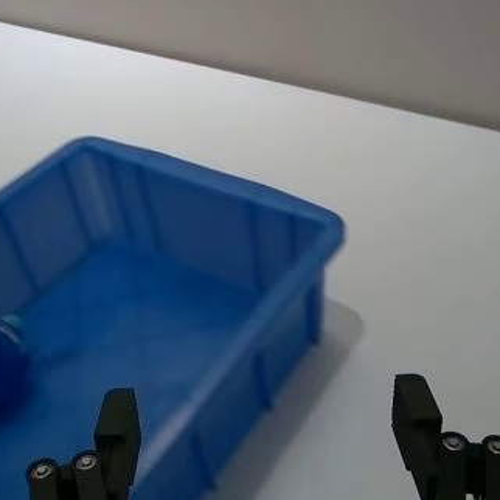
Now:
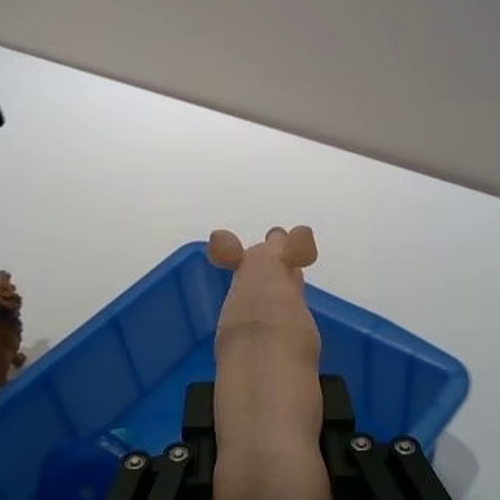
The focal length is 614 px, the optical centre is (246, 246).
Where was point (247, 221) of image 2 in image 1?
[143, 139]
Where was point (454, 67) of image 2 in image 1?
out of view
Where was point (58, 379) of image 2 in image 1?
out of view
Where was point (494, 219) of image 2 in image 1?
[380, 124]
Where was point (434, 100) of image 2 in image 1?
[318, 14]
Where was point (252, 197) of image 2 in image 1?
[148, 119]
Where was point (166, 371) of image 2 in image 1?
[61, 271]
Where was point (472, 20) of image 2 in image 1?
out of view
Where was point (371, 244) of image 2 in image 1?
[265, 151]
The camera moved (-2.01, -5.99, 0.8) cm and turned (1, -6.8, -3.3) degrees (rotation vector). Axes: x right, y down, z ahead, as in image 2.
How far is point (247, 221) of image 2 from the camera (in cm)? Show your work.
Same point in image 1: (143, 139)
Lens distortion: small
Without the rotation = (143, 139) rotated by (-1, 6.8, 3.3) degrees = (223, 148)
Shift in y = 148 − 221 = -73 px
Pixels from centre = 148 − 246 = -98 px
Depth = (focal length × move down − pixels from centre × move ahead) / shift = (614 × (-5.99) − (-98) × 0.8) / (-73) = (-3677.86 − (-78.4)) / (-73) = -3599.46 / (-73) = 49.3 cm
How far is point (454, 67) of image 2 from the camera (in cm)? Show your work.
Same point in image 1: out of view, so can't triangulate
Depth ≈ 45.8 cm
